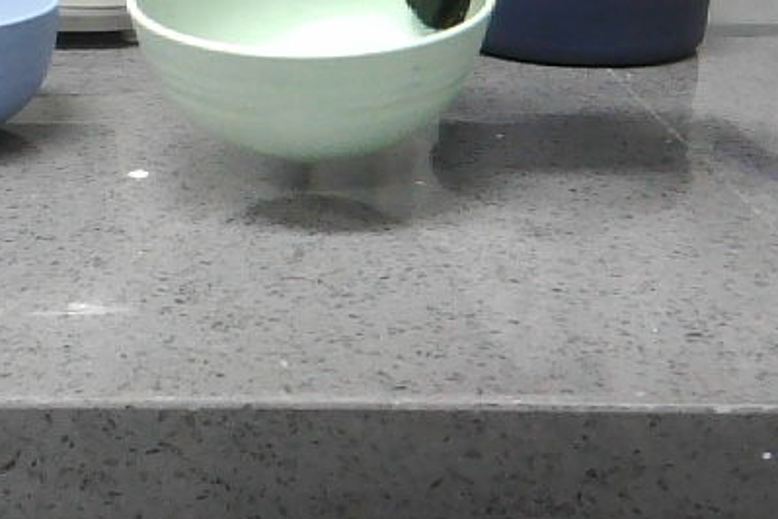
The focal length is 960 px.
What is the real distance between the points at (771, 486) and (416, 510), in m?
0.093
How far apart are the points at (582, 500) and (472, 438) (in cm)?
3.6
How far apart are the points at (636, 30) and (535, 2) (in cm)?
5.9
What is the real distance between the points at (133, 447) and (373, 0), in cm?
23.9
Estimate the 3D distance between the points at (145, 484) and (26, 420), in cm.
3.5
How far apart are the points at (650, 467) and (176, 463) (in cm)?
12.3
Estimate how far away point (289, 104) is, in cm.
30.9
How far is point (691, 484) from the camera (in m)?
0.251
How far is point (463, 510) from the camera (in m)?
0.255
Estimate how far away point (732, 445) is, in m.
0.247
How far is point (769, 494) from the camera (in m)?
0.252
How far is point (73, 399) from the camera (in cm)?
24.4
